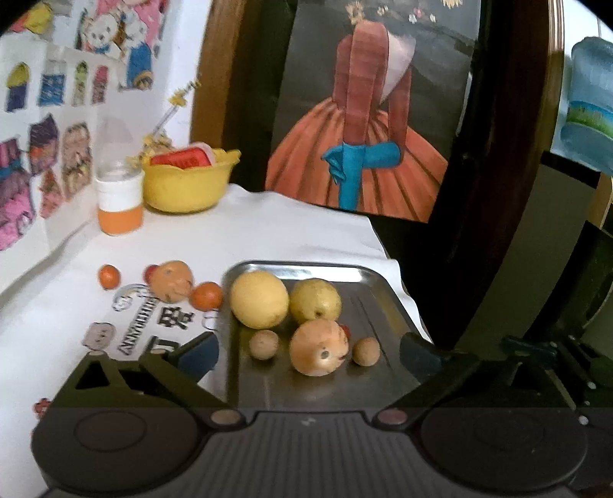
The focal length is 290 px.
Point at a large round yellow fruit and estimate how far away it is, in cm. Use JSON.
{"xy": [259, 300], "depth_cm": 25.3}
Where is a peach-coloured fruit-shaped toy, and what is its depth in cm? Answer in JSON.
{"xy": [319, 348], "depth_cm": 21.9}
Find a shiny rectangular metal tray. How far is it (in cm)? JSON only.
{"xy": [368, 303], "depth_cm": 34.0}
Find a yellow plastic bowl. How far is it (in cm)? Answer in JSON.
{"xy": [188, 184], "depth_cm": 41.7}
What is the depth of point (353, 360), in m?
0.257
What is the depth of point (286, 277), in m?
0.358
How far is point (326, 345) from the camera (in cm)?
22.0
